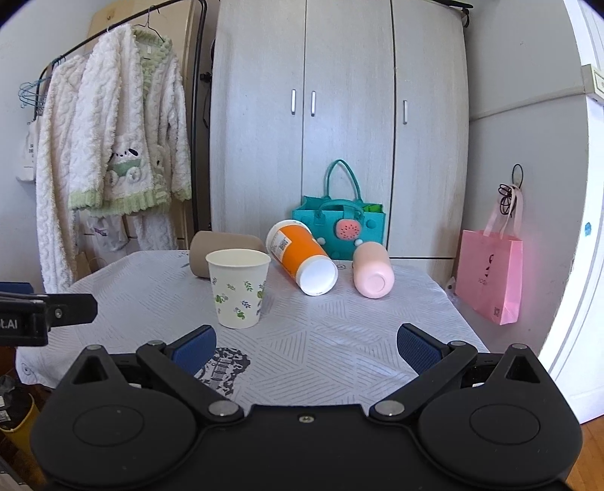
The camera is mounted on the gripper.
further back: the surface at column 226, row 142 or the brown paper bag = no brown paper bag in view
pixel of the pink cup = column 372, row 270
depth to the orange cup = 399 millimetres
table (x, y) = column 340, row 340
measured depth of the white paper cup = 293 millimetres
